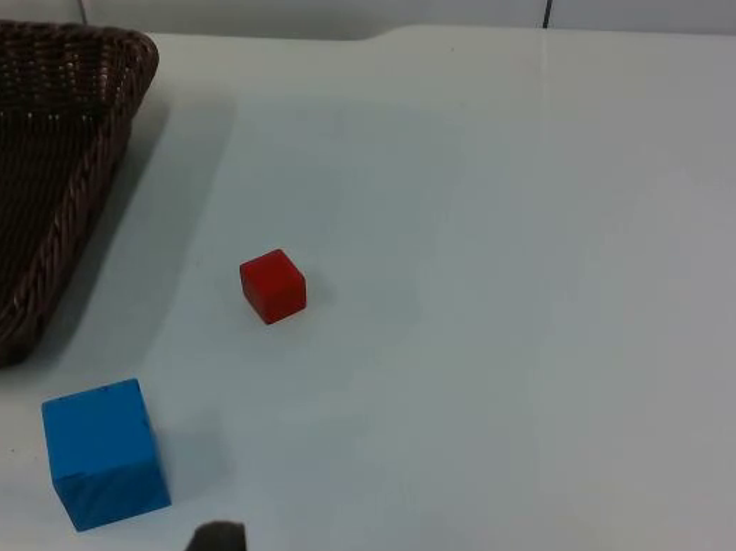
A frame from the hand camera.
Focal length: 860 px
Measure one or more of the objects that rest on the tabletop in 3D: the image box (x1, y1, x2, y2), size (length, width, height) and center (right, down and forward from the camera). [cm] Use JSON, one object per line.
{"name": "blue cube", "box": [42, 379, 171, 531], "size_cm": [4.9, 4.9, 5.0], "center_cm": [-12.9, 9.2, 41.4]}
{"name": "red cube", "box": [240, 249, 306, 324], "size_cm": [3.0, 3.0, 2.9], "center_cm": [-5.7, 0.9, 51.4]}

